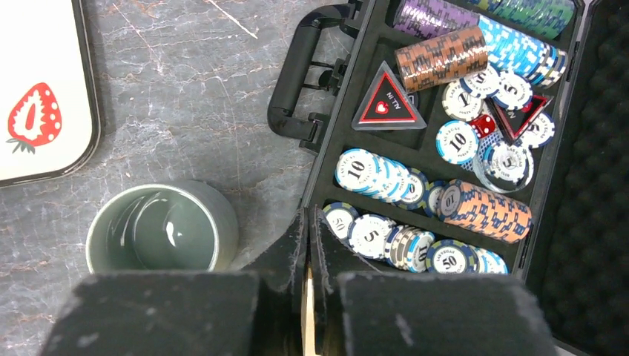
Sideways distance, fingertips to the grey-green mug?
14.0 centimetres to the left, more or less.
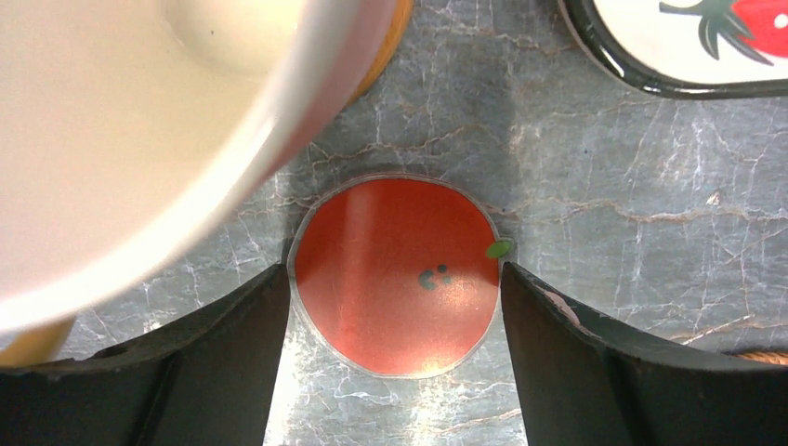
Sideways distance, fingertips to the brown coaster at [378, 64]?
0.4 centimetres to the left, more or less.
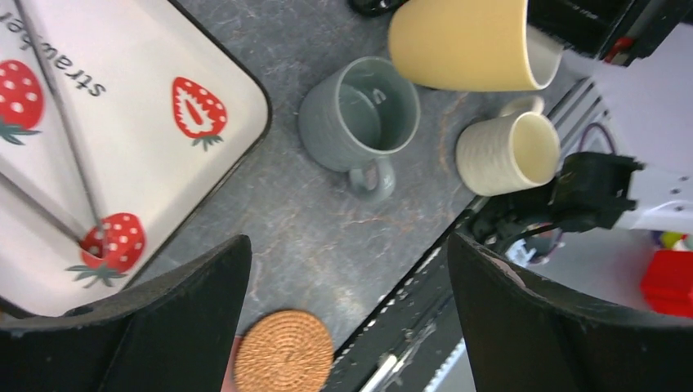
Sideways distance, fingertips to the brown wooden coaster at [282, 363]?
6.6 centimetres to the left, more or less.
